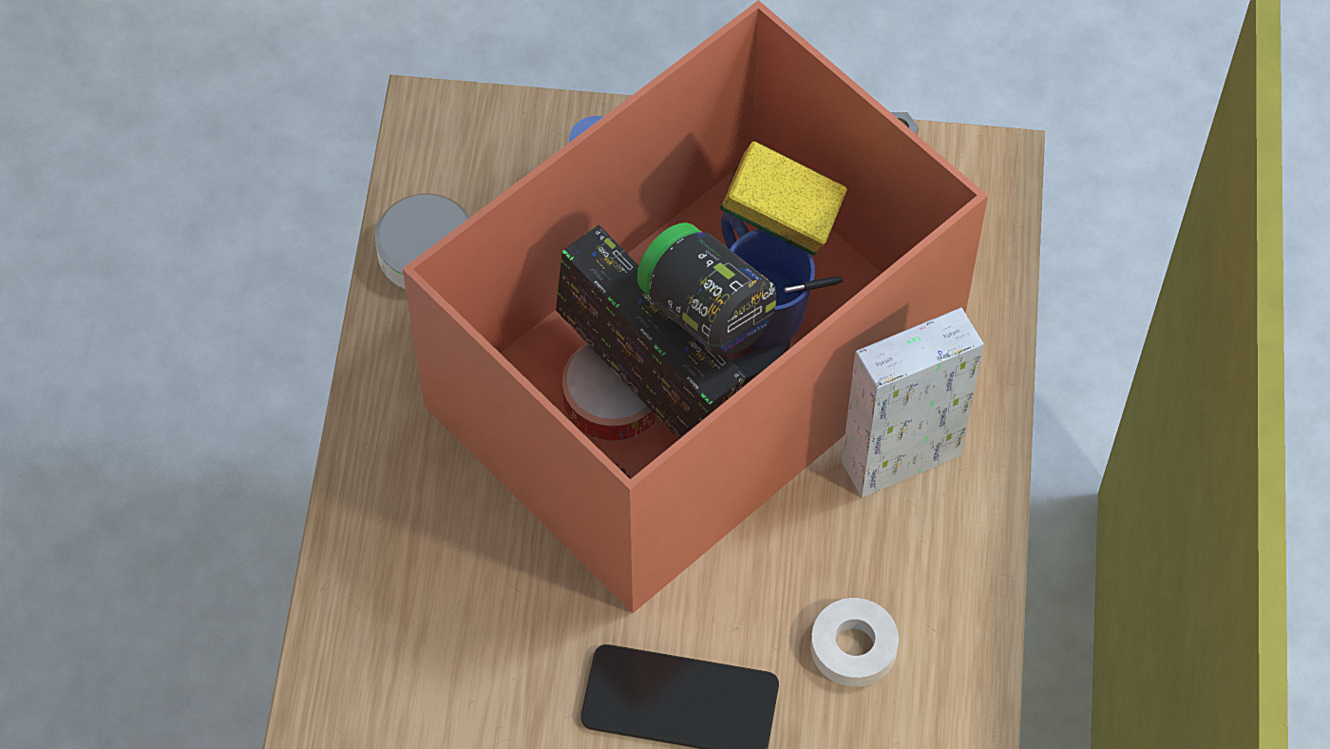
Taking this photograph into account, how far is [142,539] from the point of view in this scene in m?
2.995

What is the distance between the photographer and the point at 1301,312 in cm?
314.0

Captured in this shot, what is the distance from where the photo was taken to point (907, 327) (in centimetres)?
218.8

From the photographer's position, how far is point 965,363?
2102 millimetres

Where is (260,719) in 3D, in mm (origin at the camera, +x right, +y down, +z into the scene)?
(-433, 369, 2890)

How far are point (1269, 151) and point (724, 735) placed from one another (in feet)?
2.067

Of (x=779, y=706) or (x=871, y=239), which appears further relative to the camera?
(x=871, y=239)

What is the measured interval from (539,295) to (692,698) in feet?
1.225

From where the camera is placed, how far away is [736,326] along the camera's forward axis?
2088 mm

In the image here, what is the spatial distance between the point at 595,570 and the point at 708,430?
8.71 inches

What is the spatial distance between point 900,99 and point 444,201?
1085 millimetres

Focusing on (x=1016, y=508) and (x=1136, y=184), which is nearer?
(x=1016, y=508)

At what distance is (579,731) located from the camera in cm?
212.8

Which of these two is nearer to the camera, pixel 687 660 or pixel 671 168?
pixel 687 660

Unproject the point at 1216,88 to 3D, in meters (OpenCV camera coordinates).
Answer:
(0.673, -0.349, 3.296)

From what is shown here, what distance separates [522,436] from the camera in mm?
2112

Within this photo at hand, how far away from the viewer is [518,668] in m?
2.155
